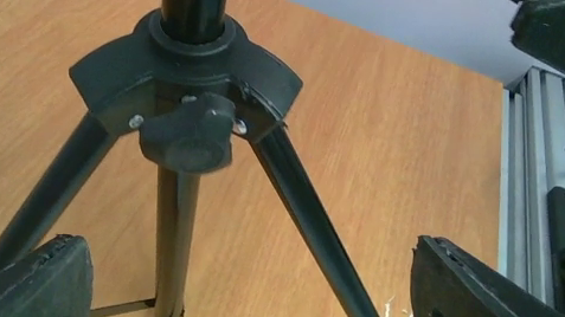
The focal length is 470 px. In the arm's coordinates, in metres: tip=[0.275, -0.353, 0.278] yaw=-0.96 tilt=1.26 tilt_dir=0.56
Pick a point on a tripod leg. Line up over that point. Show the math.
Tripod leg: at (88, 146)
Going straight down, the gripper lands: below the image
Gap right in the image ≈ -0.048 m
Gap up in the image ≈ 0.045 m
Image right, in the arm's axes = (cos(yaw), sin(yaw)) = (cos(-0.96), sin(-0.96)) = (0.574, -0.819)
Image up, in the arm's axes = (-sin(yaw), cos(yaw)) = (0.819, 0.574)
Move = gap right × image right + gap up × image up = -0.048 × (0.574, -0.819) + 0.045 × (0.819, 0.574) = (0.009, 0.065) m
New position = tip + move = (0.275, -0.353) + (0.009, 0.065) = (0.284, -0.288) m
Distance to move = √(0.009² + 0.065²) = 0.066 m
Lined up before the move (within 0.02 m)? 0.066 ≥ 0.02, so no
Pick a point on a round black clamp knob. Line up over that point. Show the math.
Round black clamp knob: at (187, 140)
Going straight down, the gripper lands: below the image
Gap right in the image ≈ -0.017 m
Gap up in the image ≈ 0.033 m
Image right, in the arm's axes = (cos(yaw), sin(yaw)) = (cos(-0.96), sin(-0.96)) = (0.574, -0.819)
Image up, in the arm's axes = (-sin(yaw), cos(yaw)) = (0.819, 0.574)
Move = gap right × image right + gap up × image up = -0.017 × (0.574, -0.819) + 0.033 × (0.819, 0.574) = (0.017, 0.033) m
New position = tip + move = (0.275, -0.353) + (0.017, 0.033) = (0.292, -0.320) m
Distance to move = √(0.017² + 0.033²) = 0.037 m
Lined up before the move (within 0.02 m)? 0.037 ≥ 0.02, so no
